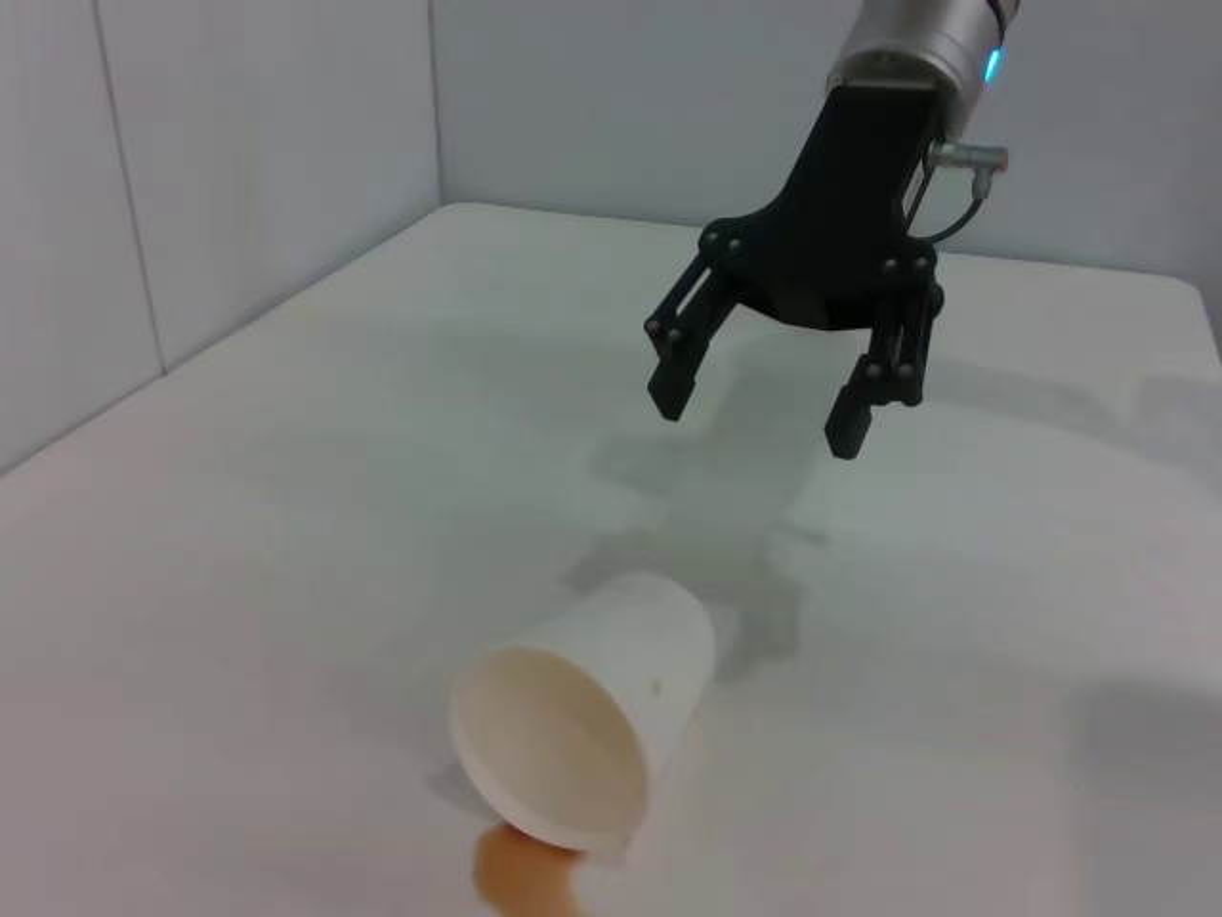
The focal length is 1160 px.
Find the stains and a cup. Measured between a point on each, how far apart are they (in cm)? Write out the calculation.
Stains: pixel (526, 877), depth: about 36.1 cm
Cup: pixel (583, 705), depth: about 35.4 cm
Difference in the image plane: about 5.7 cm
Depth difference = 36.1 - 35.4 = 0.7 cm
Total distance = sqrt(difference in the image plane^2 + depth difference^2) = sqrt(5.7^2 + 0.7^2) = 5.7 cm
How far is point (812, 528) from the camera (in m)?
0.54
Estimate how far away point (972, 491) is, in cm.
57.6
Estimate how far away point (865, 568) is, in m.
0.52
